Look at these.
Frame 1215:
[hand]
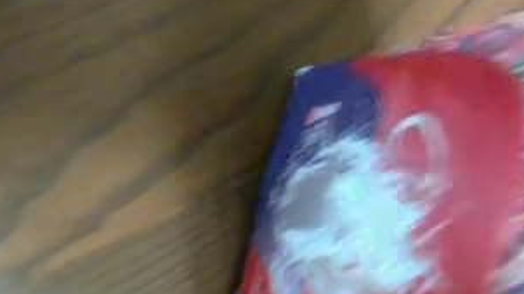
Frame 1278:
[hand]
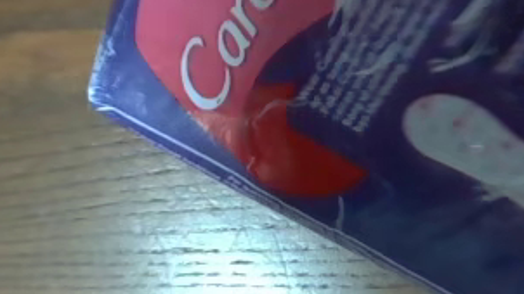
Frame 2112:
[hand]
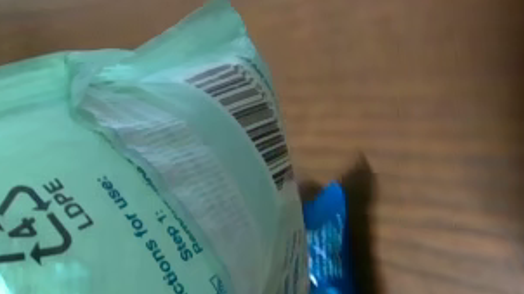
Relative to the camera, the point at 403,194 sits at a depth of 17.9 centimetres.
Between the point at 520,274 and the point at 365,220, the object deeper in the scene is the point at 365,220.
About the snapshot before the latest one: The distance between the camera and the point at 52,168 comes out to 15.7 centimetres.
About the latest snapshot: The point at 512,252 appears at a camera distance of 15.6 centimetres.
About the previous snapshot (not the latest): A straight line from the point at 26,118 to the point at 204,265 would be 6.6 centimetres long.
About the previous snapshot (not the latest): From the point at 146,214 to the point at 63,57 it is 4.9 centimetres.
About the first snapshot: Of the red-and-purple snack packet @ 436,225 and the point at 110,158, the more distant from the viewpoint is the point at 110,158.
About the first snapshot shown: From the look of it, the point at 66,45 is 18.1 centimetres from the camera.
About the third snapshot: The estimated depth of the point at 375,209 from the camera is 18.6 centimetres.
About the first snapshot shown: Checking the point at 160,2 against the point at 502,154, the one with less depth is the point at 502,154.
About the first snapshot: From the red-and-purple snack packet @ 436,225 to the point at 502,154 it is 2.2 centimetres.
